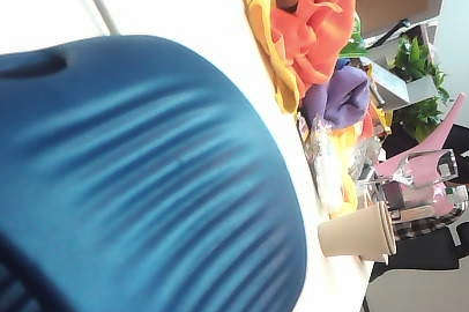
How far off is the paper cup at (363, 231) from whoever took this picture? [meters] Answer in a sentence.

Looking through the camera, the paper cup at (363, 231) is about 0.750 m away.

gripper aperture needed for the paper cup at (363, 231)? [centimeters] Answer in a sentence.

A gripper closing on the paper cup at (363, 231) needs an opening of about 6.2 cm.

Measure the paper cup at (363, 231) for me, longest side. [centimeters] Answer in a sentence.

The actual length of the paper cup at (363, 231) is close to 10.1 cm.

